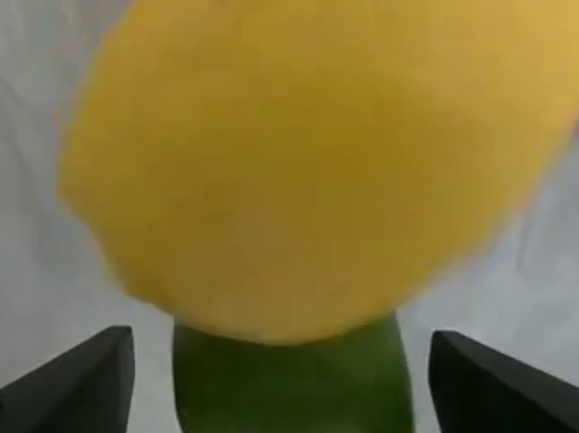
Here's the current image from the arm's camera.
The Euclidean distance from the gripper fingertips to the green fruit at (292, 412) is 18 mm.
